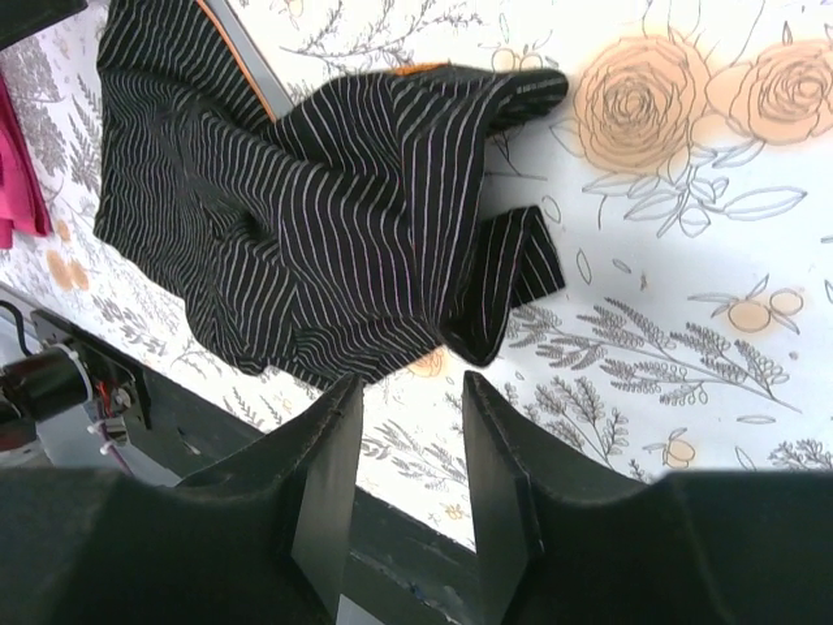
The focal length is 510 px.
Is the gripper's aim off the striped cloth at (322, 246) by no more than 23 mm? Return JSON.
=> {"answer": false}
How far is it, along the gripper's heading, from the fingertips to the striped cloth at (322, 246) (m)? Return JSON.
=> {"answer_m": 0.064}
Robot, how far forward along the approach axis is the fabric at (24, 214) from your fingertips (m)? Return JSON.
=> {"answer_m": 0.253}
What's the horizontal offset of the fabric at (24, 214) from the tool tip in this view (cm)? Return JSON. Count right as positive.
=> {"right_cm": -32.5}
